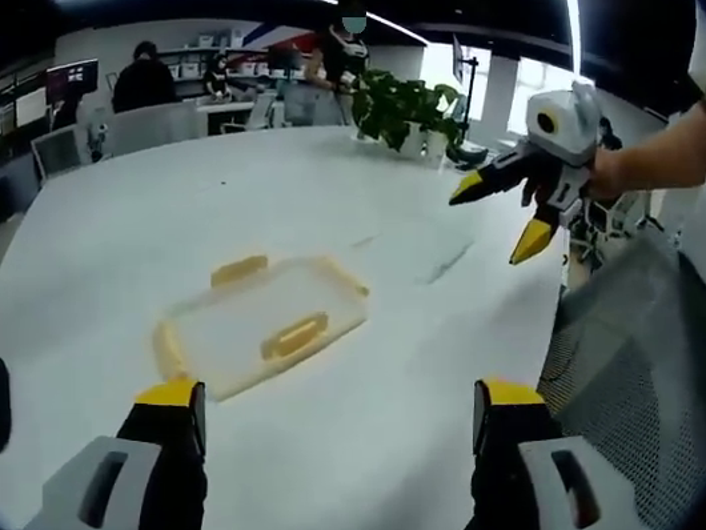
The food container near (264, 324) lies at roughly 23.8 cm from the camera.
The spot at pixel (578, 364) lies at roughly 24.2 cm from the camera.
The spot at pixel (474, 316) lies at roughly 27.6 cm from the camera.
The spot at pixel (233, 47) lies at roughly 337.2 cm from the camera.
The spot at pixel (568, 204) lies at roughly 21.4 cm from the camera.
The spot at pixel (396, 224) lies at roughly 42.9 cm from the camera.
